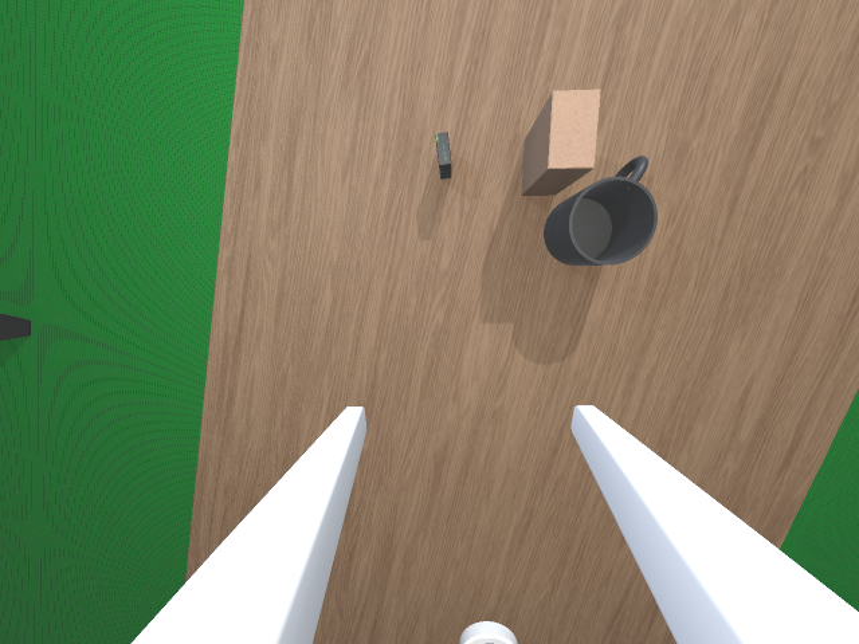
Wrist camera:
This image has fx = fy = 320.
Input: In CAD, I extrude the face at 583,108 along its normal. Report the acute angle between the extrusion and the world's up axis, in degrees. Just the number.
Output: 0
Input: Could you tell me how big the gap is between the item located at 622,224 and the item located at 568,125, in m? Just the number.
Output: 0.01
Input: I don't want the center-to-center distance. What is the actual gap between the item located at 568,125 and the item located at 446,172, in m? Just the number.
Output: 0.08
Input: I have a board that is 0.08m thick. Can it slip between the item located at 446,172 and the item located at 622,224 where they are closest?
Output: Yes
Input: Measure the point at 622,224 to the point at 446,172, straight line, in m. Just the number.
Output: 0.20
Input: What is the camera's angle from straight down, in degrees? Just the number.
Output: 10
